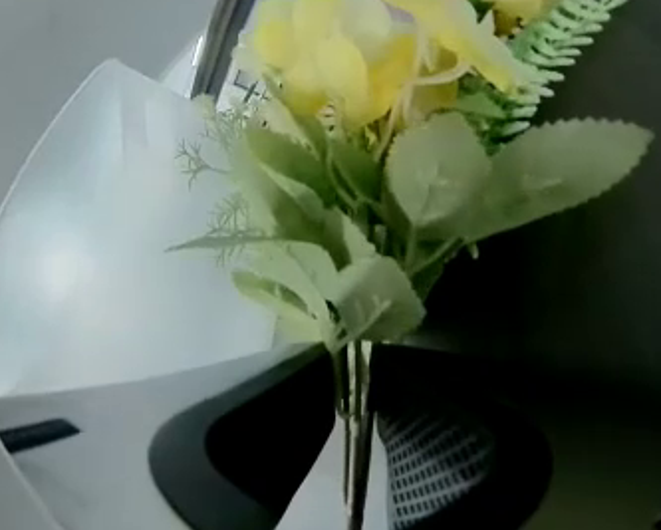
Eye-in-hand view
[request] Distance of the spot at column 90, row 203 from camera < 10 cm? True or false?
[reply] False
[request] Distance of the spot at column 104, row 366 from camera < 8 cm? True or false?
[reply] False
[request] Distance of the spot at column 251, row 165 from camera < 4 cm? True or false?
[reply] False
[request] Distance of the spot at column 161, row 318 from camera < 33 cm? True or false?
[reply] True
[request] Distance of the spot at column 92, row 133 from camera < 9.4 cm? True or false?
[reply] False
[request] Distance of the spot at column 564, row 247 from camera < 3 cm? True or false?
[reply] False
